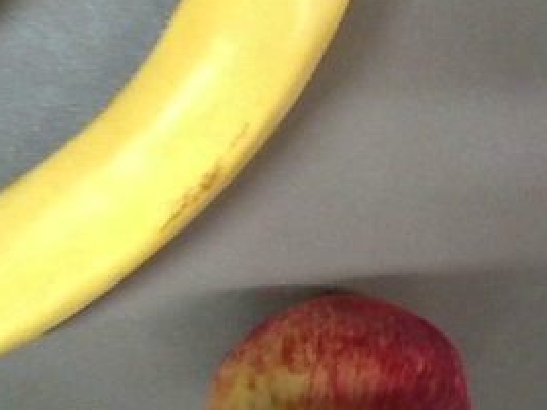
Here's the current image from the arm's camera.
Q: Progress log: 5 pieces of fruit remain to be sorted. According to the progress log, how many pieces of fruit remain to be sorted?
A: 5 pieces of fruit.
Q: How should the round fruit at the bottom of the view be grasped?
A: Gently, to avoid bruising it.
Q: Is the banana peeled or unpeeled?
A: Unpeeled.
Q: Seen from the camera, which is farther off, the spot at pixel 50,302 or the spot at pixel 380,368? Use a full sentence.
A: Comparing the spot at pixel 380,368 and the spot at pixel 50,302, the more distant object is the spot at pixel 50,302.
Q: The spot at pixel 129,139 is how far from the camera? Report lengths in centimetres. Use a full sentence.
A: The range from the camera to the spot at pixel 129,139 is 18.7 cm.
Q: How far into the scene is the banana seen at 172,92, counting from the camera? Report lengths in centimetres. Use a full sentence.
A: From the lens, the banana seen at 172,92 is about 18.2 cm away.
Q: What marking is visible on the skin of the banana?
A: The banana has a streaky brown blemish along its skin.
